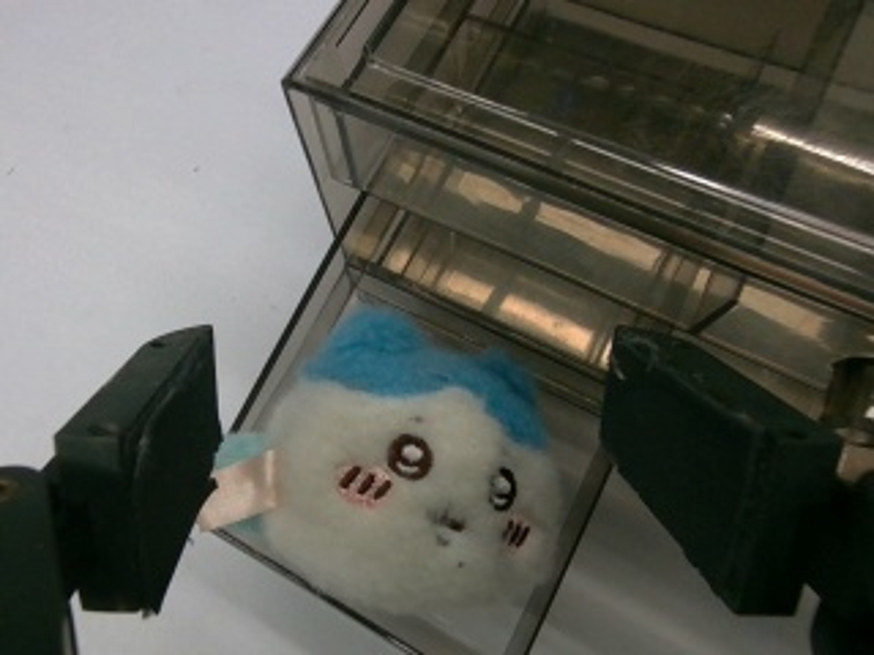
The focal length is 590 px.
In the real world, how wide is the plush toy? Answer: Side to side, the width of the plush toy is about 2.4 inches.
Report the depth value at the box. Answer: Relative to the camera, the box sits at a depth of 3.4 inches.
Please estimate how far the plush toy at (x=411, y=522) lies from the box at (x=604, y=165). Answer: As the crow flies, the plush toy at (x=411, y=522) to the box at (x=604, y=165) is 2.6 inches.
